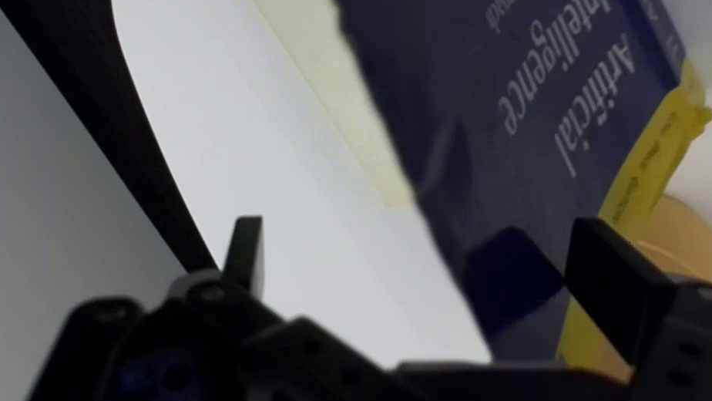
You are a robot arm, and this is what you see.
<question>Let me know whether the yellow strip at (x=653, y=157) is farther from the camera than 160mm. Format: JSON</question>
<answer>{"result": true}</answer>
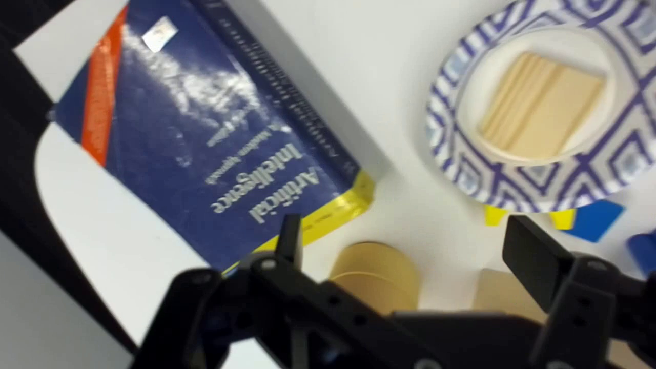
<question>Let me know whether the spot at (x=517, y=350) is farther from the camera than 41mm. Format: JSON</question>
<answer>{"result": true}</answer>
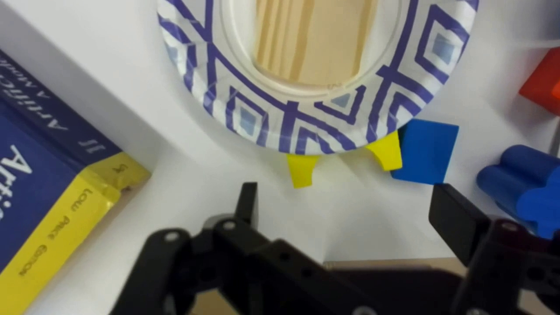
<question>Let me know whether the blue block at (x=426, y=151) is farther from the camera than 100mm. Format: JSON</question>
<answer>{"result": true}</answer>
